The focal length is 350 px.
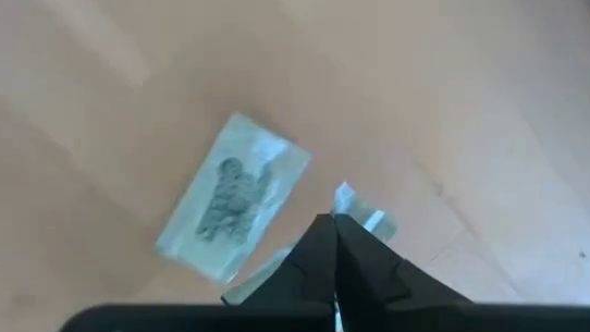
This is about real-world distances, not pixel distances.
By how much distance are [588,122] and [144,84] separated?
0.184m

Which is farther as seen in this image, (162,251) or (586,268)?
(586,268)

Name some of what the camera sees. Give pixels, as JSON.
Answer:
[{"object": "small packet", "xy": [361, 218]}]

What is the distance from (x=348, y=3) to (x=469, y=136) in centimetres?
7.2

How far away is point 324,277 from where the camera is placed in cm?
6.9

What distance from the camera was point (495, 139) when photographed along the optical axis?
0.493ft

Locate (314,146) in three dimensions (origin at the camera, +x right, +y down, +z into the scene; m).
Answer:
(0.007, -0.007, 0.138)

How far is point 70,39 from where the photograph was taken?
11.8cm

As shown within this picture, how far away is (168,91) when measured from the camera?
12.6cm

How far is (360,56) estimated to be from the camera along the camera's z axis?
0.136 meters

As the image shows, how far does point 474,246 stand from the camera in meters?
0.156

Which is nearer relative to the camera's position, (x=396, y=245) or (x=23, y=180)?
(x=23, y=180)

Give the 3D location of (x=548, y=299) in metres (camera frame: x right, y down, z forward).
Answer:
(0.120, 0.063, 0.167)

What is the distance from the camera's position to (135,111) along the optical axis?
125 millimetres

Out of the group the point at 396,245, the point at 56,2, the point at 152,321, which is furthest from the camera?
the point at 396,245

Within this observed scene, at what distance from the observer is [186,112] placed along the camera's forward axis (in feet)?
0.419

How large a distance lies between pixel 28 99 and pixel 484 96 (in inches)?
6.69

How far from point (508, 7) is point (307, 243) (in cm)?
13.0
